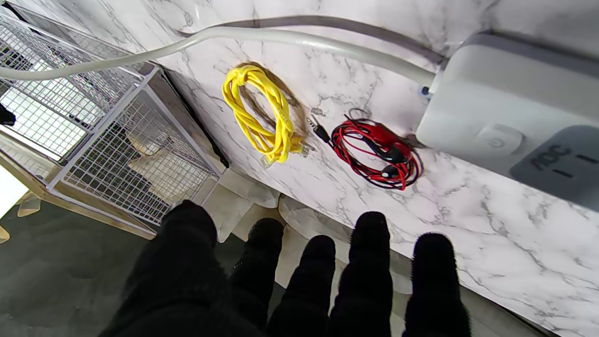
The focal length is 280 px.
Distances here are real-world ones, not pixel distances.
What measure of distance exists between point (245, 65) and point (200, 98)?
13.5cm

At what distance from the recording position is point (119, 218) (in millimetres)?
357

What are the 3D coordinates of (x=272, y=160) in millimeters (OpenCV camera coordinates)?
(-27, -8, 284)

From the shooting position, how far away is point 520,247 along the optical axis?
24.2 centimetres

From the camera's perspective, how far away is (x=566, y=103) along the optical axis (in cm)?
10.2

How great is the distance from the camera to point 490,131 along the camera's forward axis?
124mm

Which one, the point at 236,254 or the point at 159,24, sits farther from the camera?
the point at 236,254

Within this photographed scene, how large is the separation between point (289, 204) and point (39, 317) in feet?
2.459

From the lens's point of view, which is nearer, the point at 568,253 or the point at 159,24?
the point at 568,253

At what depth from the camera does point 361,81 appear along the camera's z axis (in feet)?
0.590

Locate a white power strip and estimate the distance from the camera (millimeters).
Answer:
(518, 120), 113 millimeters

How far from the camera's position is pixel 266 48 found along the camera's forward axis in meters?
0.200

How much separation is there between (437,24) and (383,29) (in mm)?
25

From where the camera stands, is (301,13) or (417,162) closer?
(301,13)

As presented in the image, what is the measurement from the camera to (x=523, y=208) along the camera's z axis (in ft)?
0.654

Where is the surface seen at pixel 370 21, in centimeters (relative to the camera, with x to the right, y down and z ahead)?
(3.4, -7.1, 14.3)

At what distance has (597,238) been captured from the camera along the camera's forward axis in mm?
184

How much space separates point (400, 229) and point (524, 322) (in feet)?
1.965
